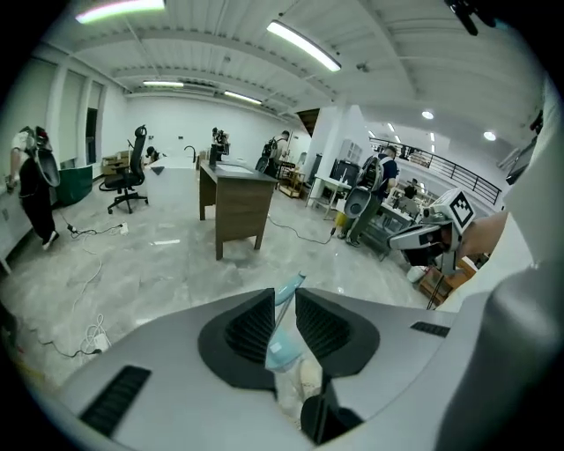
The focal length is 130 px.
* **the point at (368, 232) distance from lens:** 2.18 m
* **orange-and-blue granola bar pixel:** Not in this picture
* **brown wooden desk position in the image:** (239, 207)
